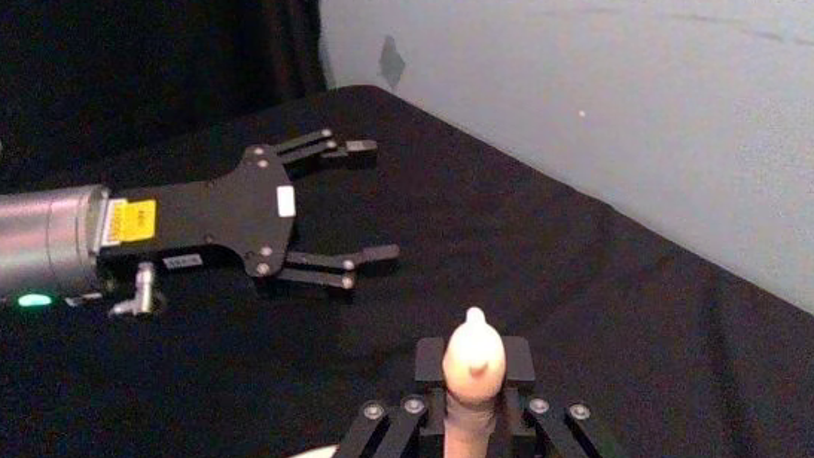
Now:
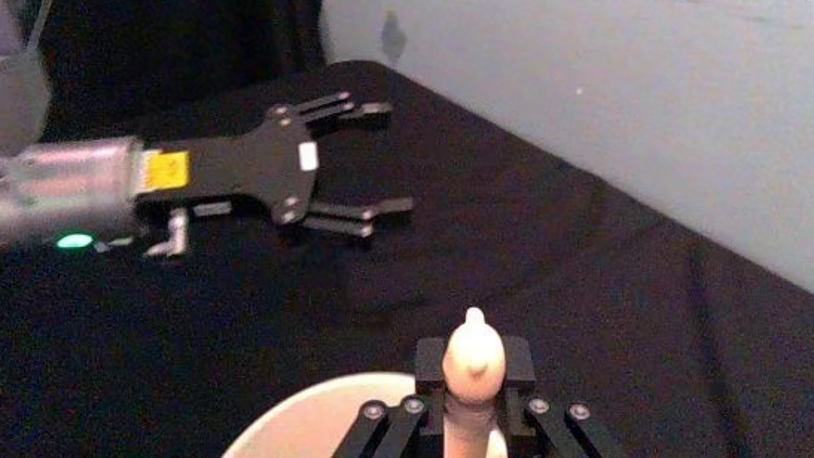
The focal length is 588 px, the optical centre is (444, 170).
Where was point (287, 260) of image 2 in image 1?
[276, 303]
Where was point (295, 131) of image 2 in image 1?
[273, 173]
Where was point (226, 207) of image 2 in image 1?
[197, 259]
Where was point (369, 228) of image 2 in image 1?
[351, 278]
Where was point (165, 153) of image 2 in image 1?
[132, 202]
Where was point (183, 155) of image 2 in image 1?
[151, 204]
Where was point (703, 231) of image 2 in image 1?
[718, 261]
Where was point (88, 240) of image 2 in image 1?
[48, 299]
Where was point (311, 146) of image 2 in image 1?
[289, 190]
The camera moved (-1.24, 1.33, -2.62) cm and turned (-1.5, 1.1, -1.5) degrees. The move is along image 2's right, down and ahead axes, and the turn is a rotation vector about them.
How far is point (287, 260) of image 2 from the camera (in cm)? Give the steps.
Match in image 1: (276, 303)
Lens distortion: small
With the camera's turn undone = (276, 303) rotated by (1.5, -1.1, 1.5) degrees = (261, 283)
Shift in x = 261 - 287 = -26 px
Pixels from centre = 261 - 444 = -183 px
Depth = (focal length * move right - pixels from centre * move ahead) / shift = (588 * (-1.24) - (-183) * (-2.62)) / (-26) = (-729.12 - 479.46) / (-26) = -1208.58 / (-26) = 46.5 cm
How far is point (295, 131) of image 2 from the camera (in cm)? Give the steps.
Match in image 1: (273, 173)
Lens distortion: small
With the camera's turn undone = (273, 173) rotated by (1.5, -1.1, 1.5) degrees = (261, 153)
Shift in x = 261 - 295 = -34 px
Pixels from centre = 261 - 444 = -183 px
Depth = (focal length * move right - pixels from centre * move ahead) / shift = (588 * (-1.24) - (-183) * (-2.62)) / (-34) = (-729.12 - 479.46) / (-34) = -1208.58 / (-34) = 35.5 cm
